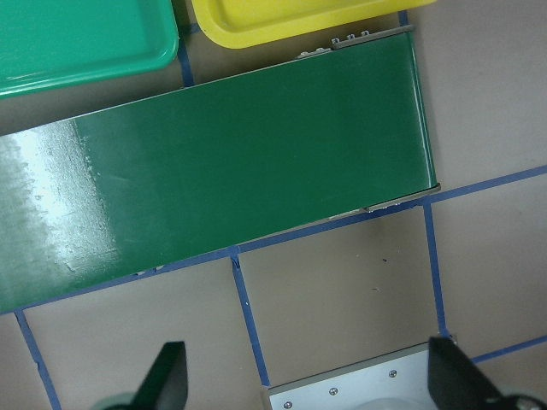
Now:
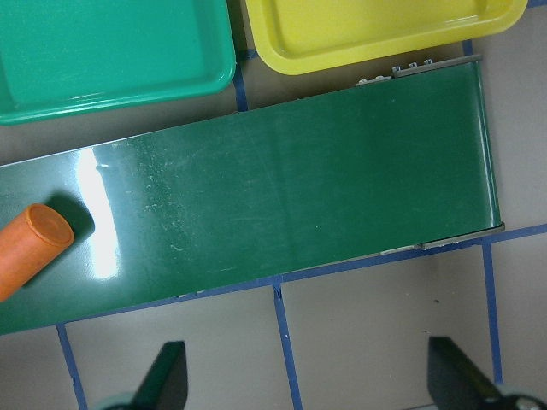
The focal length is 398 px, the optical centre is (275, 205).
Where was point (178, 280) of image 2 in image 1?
[135, 257]
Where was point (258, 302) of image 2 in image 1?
[217, 274]
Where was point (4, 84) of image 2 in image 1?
out of view
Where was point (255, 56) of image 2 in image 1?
[197, 31]
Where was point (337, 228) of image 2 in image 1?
[287, 197]
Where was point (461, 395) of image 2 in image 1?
on the gripper
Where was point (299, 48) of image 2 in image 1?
[242, 21]
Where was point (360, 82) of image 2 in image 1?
[301, 54]
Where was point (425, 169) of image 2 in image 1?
[366, 137]
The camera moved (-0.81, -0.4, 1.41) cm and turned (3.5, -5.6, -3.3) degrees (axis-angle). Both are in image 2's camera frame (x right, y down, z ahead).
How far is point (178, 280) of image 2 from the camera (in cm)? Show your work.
In image 1: (135, 257)
Lens distortion: small
Corrected for the turn = (135, 257) rotated by (-3.5, 5.6, 3.3) degrees = (173, 273)
Parallax in y = 273 − 280 = -7 px, too small to triangulate
Depth ≈ 36.1 cm
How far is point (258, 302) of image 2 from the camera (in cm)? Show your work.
In image 1: (217, 274)
Lens distortion: small
Corrected for the turn = (217, 274) rotated by (-3.5, 5.6, 3.3) degrees = (251, 296)
Parallax in x = 251 − 258 = -7 px, too small to triangulate
Depth ≈ 44.0 cm
